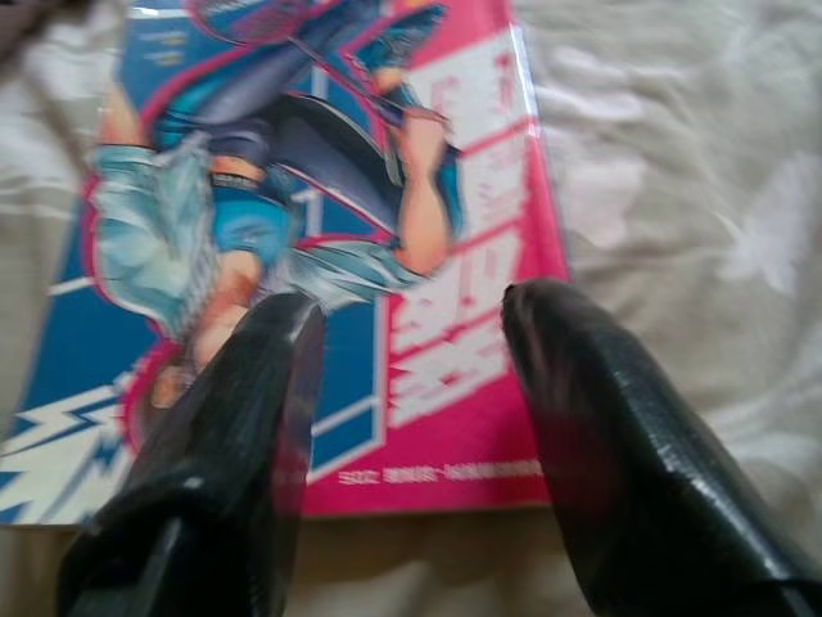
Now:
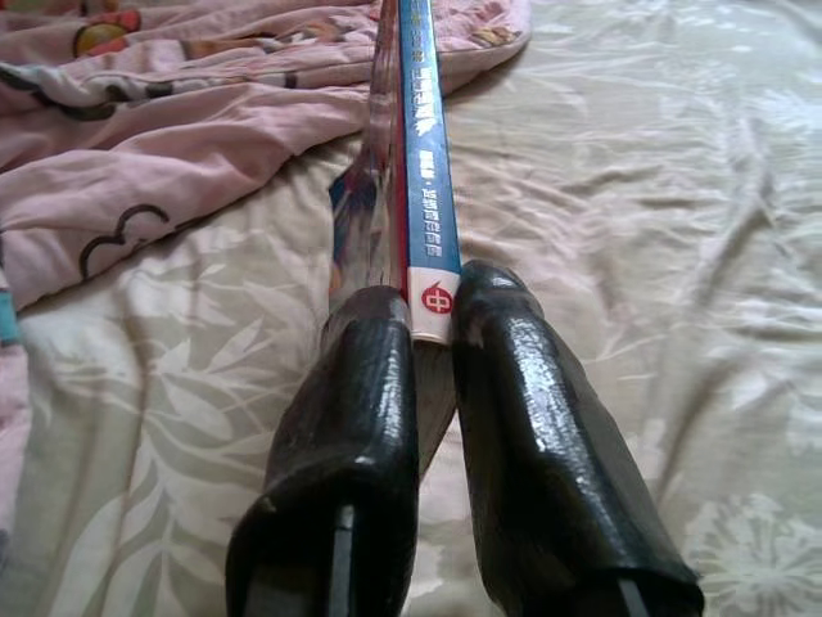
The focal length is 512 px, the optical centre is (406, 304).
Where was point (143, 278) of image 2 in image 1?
[56, 52]
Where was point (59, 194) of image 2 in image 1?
out of view
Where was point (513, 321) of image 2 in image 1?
on the gripper
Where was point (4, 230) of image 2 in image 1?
out of view
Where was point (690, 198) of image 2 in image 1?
out of view
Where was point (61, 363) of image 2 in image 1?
out of view
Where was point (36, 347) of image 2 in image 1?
out of view
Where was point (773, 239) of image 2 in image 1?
out of view
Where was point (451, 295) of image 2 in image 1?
moved
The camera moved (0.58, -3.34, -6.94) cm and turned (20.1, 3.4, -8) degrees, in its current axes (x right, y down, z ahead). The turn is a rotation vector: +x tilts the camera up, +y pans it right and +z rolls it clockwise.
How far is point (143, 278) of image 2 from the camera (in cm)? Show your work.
Match in image 1: (56, 52)
Lens distortion: small
Without the rotation = (56, 52) rotated by (-20.1, -3.4, 8) degrees = (78, 200)
Disparity in y = 200 - 278 = -78 px
Pixels from centre = 200 - 304 = -104 px
Depth = (focal length * move down - pixels from centre * move ahead) / disparity = (512 * (-3.34) - (-104) * (-6.94)) / (-78) = (-1710.08 - 721.76) / (-78) = -2431.84 / (-78) = 31.2 cm
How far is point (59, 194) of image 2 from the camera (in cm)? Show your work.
Match in image 1: out of view, so can't triangulate
Depth: about 30.7 cm
